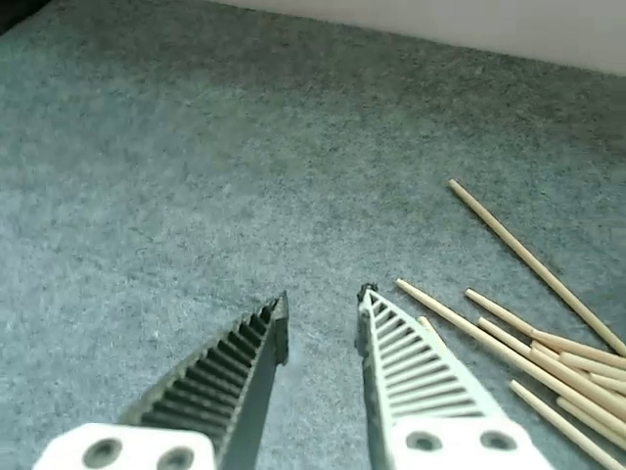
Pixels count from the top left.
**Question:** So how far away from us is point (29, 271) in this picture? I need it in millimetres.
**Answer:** Approximately 286 millimetres.

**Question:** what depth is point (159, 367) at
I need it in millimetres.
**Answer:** Approximately 246 millimetres.

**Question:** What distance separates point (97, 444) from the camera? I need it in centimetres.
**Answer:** Approximately 7.4 centimetres.

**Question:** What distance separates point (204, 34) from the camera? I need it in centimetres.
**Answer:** Approximately 42.4 centimetres.

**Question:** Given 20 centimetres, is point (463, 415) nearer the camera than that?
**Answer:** Yes.

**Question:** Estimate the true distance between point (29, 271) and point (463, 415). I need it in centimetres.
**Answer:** Approximately 29.3 centimetres.

